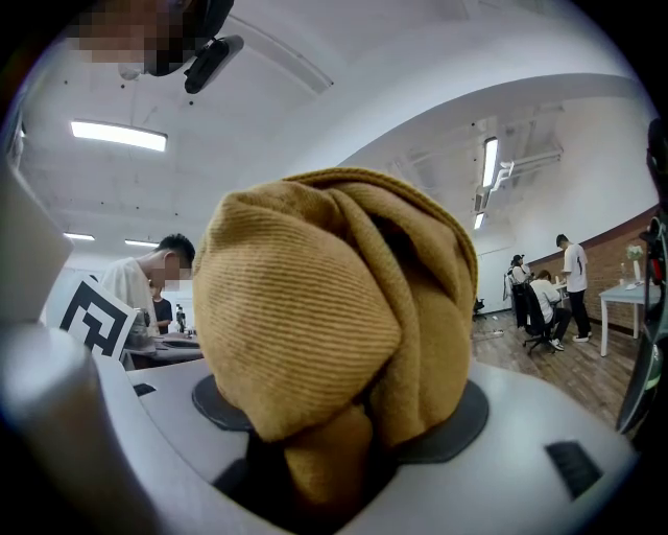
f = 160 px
Now find how far the spot at pixel (198, 204) is from the spot at pixel (255, 165). In metres, please.
The spot at pixel (255, 165) and the spot at pixel (198, 204) sit about 1.68 m from each other.
Range to the spot at pixel (463, 223)? In metres, please.
The distance from the camera to the spot at pixel (463, 223) is 4.70 m.
So how far away from us is the spot at pixel (470, 216) in this picture? In metres, please.
From the lens, the spot at pixel (470, 216) is about 4.27 m away.
Please report how much more distance separates the camera from the spot at pixel (219, 170) than from the spot at pixel (203, 160). In metres, please.
The spot at pixel (219, 170) is farther from the camera than the spot at pixel (203, 160) by 0.30 m.
What's the distance to the spot at pixel (424, 167) from the camera position? In metres, please.
From where the picture was taken, the spot at pixel (424, 167) is about 2.50 m away.
Find the depth of the spot at pixel (255, 165). In metres, please.
The spot at pixel (255, 165) sits 2.19 m from the camera.
I'd like the distance from the camera to the spot at pixel (198, 204). In metres, please.
The camera sees the spot at pixel (198, 204) at a depth of 2.63 m.
Work out how far the spot at pixel (219, 170) is from the spot at pixel (470, 216). In metres, please.
The distance from the spot at pixel (219, 170) to the spot at pixel (470, 216) is 6.96 m.
